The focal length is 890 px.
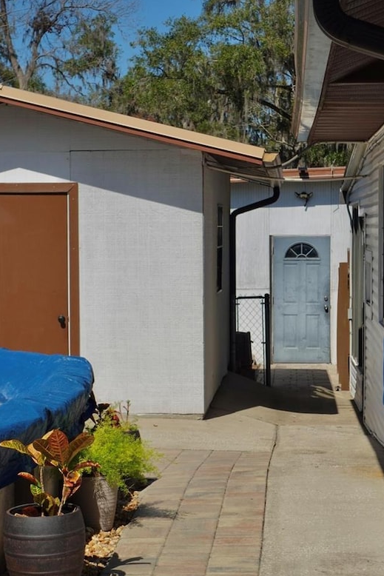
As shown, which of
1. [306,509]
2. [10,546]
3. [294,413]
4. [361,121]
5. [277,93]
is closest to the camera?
[10,546]

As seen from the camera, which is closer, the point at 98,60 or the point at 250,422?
the point at 250,422

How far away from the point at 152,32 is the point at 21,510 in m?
23.1

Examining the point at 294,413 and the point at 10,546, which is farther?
the point at 294,413

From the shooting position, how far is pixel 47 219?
9.70 meters

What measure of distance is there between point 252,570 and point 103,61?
2937cm

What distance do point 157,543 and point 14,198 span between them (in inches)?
208

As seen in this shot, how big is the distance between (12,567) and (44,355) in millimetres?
2978

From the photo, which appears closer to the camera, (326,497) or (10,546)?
(10,546)

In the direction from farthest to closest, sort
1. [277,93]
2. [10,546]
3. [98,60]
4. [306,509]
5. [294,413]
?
[98,60]
[277,93]
[294,413]
[306,509]
[10,546]

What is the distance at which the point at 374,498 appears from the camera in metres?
6.43

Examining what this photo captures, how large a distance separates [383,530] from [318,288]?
11.2 metres

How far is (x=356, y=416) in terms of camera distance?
11.2m

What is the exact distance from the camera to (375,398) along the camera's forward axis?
9459 millimetres

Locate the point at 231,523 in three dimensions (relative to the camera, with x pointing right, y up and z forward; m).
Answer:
(0.26, -1.55, 5.83)

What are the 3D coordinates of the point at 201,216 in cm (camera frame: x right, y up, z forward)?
(10, 76, 948)

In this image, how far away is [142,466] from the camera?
6.35 meters

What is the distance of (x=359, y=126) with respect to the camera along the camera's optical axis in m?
8.68

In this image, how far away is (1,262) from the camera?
9.78m

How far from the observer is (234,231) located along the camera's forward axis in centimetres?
1306

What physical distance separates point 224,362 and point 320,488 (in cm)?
555

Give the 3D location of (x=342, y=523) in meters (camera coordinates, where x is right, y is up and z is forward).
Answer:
(0.99, -1.55, 5.83)

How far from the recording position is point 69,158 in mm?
9626
